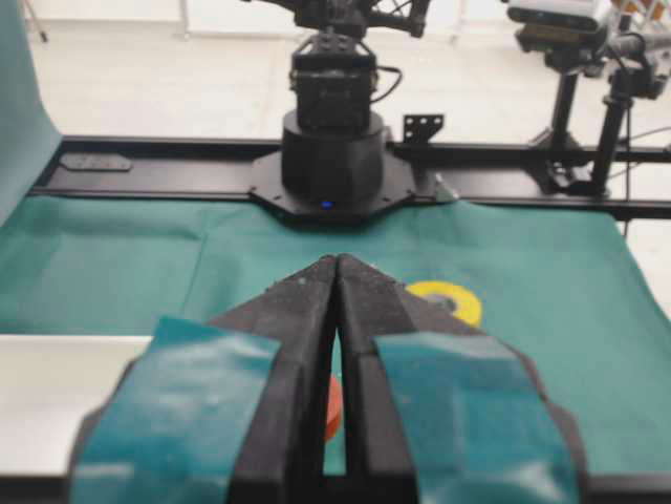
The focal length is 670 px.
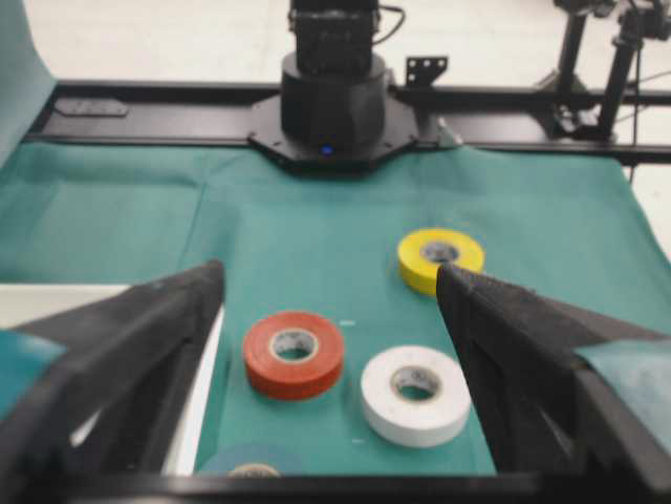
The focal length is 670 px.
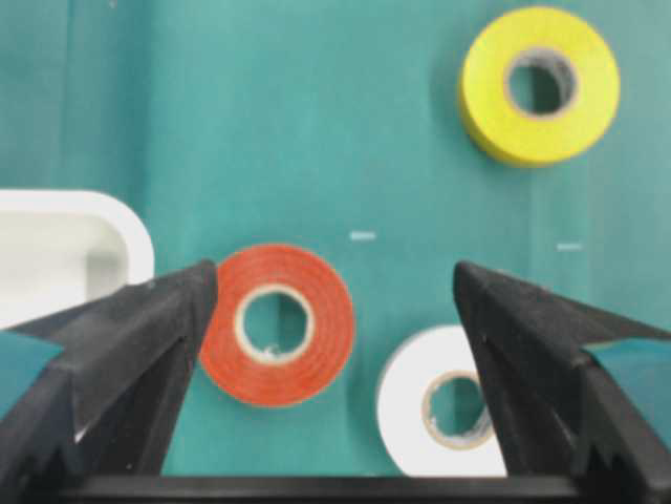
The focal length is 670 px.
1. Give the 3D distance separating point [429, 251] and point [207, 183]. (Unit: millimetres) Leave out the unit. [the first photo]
318
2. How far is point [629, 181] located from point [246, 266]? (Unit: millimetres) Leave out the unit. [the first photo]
510
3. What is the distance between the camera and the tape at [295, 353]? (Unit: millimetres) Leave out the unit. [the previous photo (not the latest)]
510
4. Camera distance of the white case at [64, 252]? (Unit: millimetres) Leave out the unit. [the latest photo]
333
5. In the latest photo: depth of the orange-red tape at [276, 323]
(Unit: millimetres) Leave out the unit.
327
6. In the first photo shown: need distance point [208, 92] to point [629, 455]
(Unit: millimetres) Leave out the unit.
3072
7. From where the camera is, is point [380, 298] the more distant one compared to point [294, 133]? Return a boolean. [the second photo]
false
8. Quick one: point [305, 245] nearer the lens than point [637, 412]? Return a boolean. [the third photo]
false
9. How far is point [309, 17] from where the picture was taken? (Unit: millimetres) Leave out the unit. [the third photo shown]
343
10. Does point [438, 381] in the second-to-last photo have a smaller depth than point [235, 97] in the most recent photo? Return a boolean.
false
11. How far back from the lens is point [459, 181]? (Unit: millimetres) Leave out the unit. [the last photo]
337
